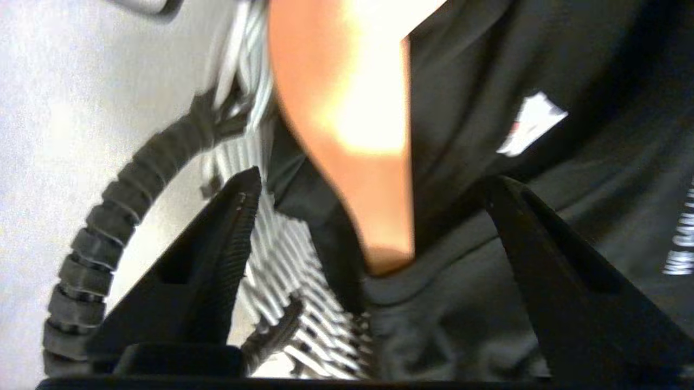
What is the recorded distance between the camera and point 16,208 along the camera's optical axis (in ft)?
1.510

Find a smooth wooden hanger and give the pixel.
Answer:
(352, 118)

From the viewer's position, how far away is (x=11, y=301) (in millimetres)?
512

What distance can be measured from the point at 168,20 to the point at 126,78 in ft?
0.281

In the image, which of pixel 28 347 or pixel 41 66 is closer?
pixel 41 66

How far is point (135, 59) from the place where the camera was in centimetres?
40.6

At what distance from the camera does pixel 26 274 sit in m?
0.498

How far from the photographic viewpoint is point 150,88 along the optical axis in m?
0.420

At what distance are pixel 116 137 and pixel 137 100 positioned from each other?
5.7cm

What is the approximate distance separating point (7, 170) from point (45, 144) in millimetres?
64

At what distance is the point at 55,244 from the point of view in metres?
0.485

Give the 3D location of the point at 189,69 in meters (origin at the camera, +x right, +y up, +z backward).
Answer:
(-0.191, 0.154, -0.416)

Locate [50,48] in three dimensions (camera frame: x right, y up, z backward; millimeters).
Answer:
(-337, 168, -391)

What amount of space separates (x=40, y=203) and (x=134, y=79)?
220mm

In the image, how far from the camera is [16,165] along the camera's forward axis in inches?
17.24

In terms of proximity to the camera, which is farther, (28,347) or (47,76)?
(28,347)

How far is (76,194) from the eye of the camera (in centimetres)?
46.0

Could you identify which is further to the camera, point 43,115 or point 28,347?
point 28,347
